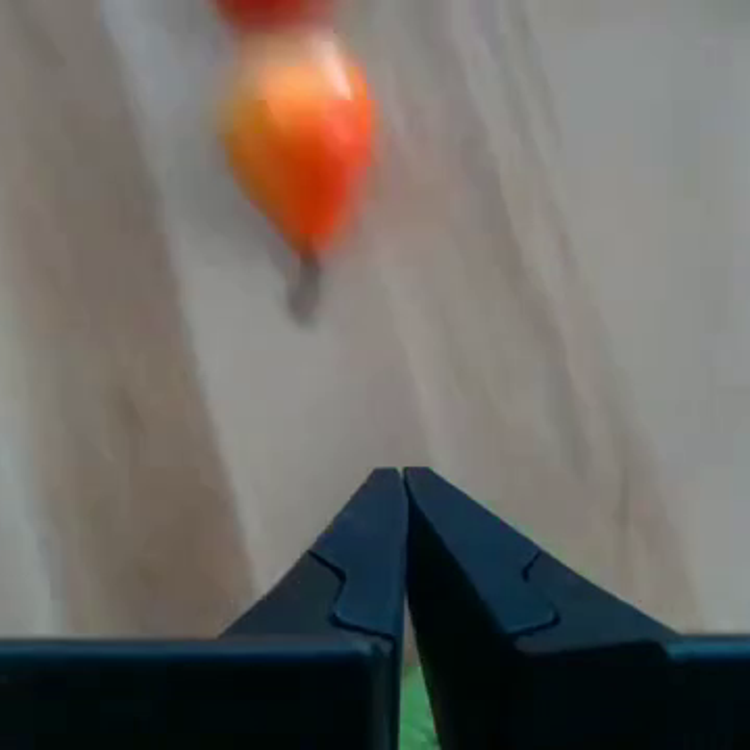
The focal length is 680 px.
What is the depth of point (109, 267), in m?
0.155
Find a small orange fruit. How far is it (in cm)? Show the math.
Pixel: (298, 115)
Edge pixels: (225, 111), (367, 165)
Apparent size = √((367 - 225)² + (165 - 111)²) = 152 px
True size ≈ 3.0 cm
Depth = focal length · true size / apparent size = 680 · 3.0 / 152 = 13.4 cm
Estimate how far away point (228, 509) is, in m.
0.149
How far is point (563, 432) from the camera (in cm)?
14.3
